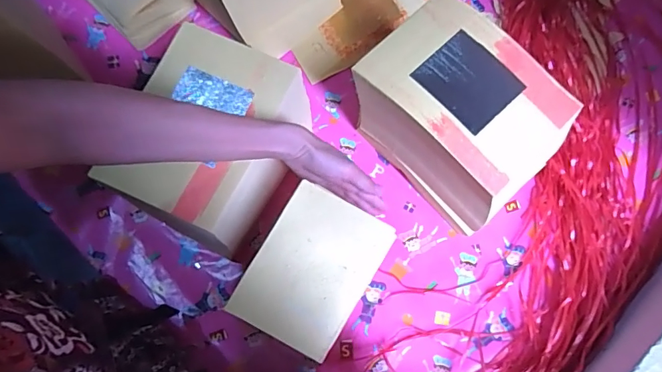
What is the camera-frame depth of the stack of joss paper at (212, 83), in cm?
57.4
